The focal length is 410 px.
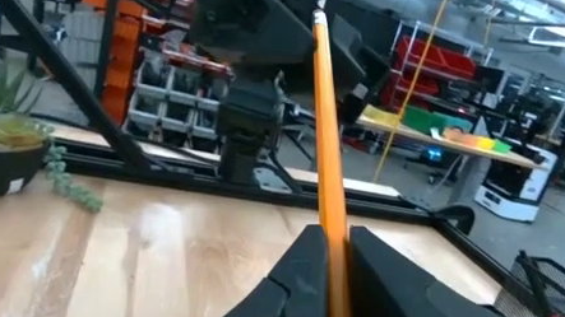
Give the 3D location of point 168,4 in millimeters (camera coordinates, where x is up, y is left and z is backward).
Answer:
(89, 66, -244)

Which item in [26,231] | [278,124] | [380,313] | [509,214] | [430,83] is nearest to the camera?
[380,313]

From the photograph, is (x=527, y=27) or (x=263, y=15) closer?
(x=263, y=15)

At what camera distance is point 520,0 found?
4938mm

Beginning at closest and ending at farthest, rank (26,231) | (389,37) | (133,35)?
(26,231) < (133,35) < (389,37)

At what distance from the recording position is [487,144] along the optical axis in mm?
2762

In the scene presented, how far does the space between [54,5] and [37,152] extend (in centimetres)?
453.4

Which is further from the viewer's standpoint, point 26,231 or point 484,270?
point 484,270

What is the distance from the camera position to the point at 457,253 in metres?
0.635

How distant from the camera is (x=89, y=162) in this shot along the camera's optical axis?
0.536 metres

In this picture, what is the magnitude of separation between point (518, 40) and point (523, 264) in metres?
5.533

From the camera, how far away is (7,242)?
0.371 metres

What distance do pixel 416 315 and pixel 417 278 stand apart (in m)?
0.014

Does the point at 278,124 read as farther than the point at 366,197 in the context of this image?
No

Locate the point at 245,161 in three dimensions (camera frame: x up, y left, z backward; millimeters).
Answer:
(-4, 54, -607)

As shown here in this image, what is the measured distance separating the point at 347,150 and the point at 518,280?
4.467 m

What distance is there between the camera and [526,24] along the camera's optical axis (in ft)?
16.282

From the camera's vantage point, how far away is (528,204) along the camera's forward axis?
400.4cm

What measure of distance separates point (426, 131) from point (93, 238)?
2.406m

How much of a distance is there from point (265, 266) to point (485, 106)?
174.34 inches

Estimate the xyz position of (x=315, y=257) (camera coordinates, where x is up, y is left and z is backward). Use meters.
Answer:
(-0.020, -0.007, -0.083)

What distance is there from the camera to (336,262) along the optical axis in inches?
3.77

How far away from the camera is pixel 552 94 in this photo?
472.7cm
